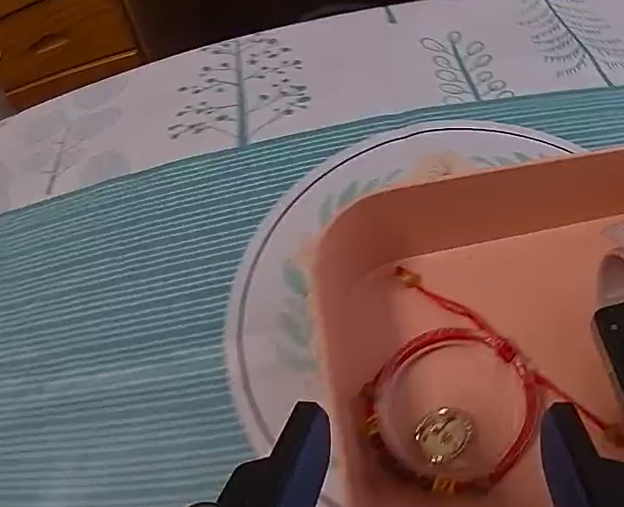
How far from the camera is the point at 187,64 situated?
34.1 cm

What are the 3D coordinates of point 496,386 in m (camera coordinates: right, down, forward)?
(0.066, 0.049, 0.183)

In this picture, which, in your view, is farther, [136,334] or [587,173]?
[136,334]

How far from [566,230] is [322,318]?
11.9 cm

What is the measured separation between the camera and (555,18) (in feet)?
0.995

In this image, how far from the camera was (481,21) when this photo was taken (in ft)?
1.018

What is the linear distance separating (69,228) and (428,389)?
0.690 ft

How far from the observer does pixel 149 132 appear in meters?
0.307

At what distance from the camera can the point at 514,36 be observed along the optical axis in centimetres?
29.7

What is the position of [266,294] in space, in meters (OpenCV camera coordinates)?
(-0.020, 0.017, 0.228)

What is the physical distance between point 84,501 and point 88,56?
881mm

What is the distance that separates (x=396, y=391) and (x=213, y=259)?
4.13 inches

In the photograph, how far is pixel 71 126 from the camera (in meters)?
0.331

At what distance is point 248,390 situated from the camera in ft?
0.677

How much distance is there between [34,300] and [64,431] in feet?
0.253

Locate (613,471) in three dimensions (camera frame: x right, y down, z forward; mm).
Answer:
(52, 40, 79)

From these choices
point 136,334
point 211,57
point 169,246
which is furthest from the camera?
point 211,57

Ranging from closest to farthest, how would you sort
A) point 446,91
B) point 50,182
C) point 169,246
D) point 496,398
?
point 496,398, point 169,246, point 446,91, point 50,182

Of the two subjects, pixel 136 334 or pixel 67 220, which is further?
pixel 67 220

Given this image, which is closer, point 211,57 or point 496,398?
point 496,398

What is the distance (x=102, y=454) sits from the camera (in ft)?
0.668

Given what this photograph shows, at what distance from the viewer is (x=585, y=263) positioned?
202 millimetres

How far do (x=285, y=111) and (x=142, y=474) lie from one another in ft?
0.648
